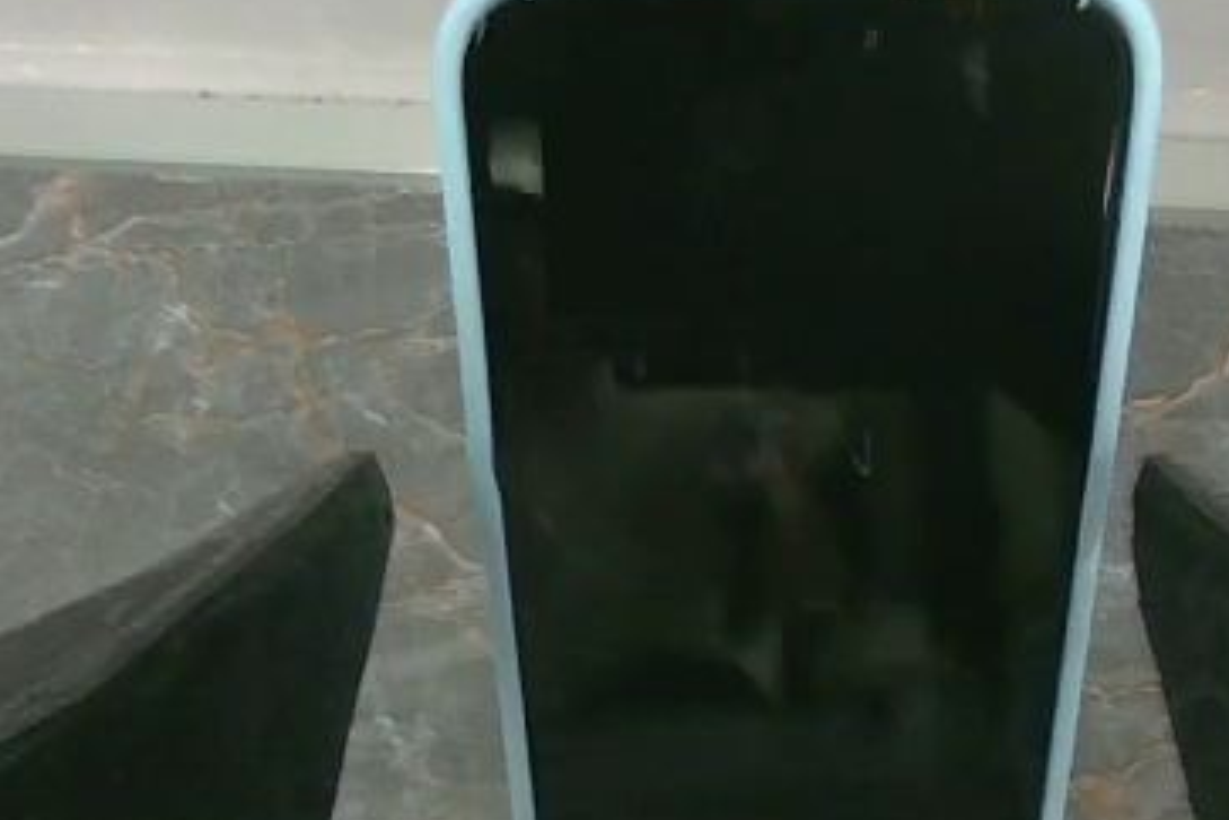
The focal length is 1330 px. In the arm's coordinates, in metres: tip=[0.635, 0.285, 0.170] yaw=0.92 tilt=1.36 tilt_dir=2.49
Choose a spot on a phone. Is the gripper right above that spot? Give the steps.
Phone: pixel (800, 191)
Where the gripper would land: (758, 496)
Gap right in the picture ≈ 0.004 m
Gap up in the picture ≈ 0.021 m
Picture right, in the arm's axes = (cos(yaw), sin(yaw)) = (cos(0.92), sin(0.92)) = (0.606, 0.796)
Picture up, in the arm's axes = (-sin(yaw), cos(yaw)) = (-0.796, 0.606)
Move = gap right * picture right + gap up * picture up = 0.004 * (0.606, 0.796) + 0.021 * (-0.796, 0.606) = (-0.014, 0.016) m
New position = tip + move = (0.635, 0.285) + (-0.014, 0.016) = (0.621, 0.301) m
Length of the move = sqrt((-0.014)^2 + 0.016^2) = 0.021 m
Lined up (within 0.02 m)? 0.021 >= 0.02, so no
